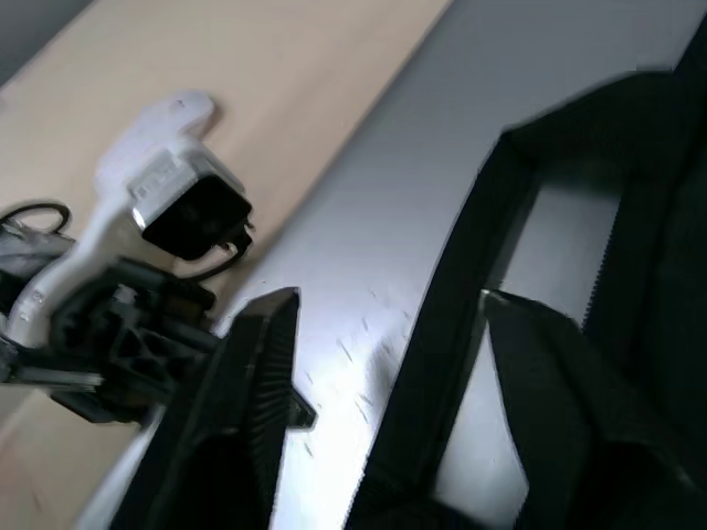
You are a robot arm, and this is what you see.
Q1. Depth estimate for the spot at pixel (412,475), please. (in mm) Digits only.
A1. 112

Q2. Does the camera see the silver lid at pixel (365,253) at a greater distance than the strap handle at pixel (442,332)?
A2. Yes.

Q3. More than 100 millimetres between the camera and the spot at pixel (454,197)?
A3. Yes.

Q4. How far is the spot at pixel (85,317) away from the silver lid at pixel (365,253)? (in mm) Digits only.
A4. 105

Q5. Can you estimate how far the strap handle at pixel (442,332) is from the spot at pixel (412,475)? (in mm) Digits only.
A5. 39

